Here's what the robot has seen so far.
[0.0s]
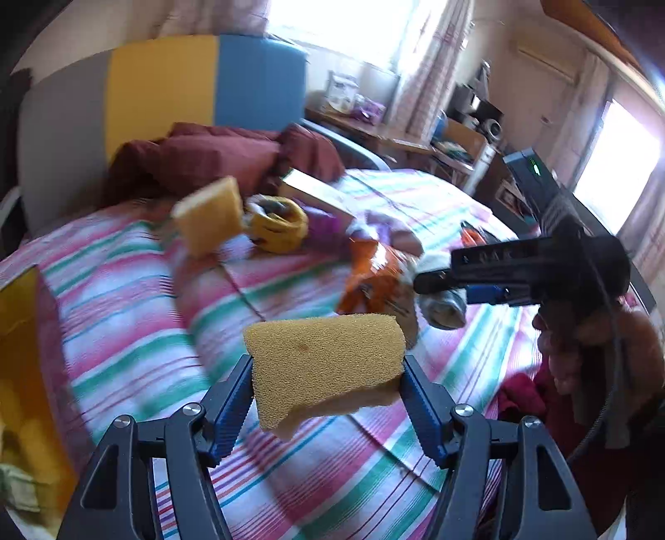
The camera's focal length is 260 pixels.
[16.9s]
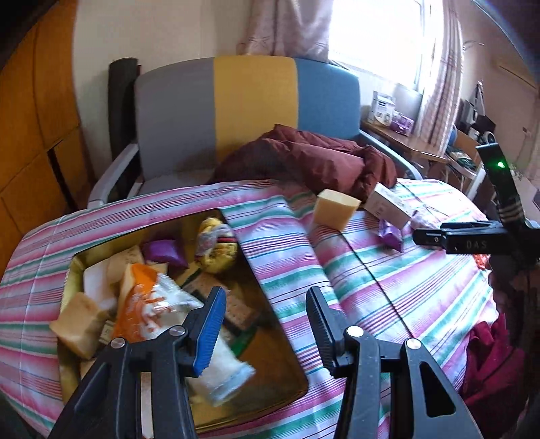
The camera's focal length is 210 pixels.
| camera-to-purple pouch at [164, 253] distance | 27.1 cm |
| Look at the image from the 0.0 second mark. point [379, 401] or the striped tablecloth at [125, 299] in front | point [379, 401] |
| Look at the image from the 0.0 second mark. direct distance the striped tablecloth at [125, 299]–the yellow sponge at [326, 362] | 20.9 cm |
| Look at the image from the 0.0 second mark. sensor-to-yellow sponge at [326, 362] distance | 11.2 cm |
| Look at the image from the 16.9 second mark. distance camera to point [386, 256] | 32.4 cm |
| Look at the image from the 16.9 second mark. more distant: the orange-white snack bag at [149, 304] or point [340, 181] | point [340, 181] |
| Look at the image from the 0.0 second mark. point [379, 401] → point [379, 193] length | 47.4 cm |
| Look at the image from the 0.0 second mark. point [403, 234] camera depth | 32.8 cm |
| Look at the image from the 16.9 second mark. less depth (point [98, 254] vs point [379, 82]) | point [98, 254] |
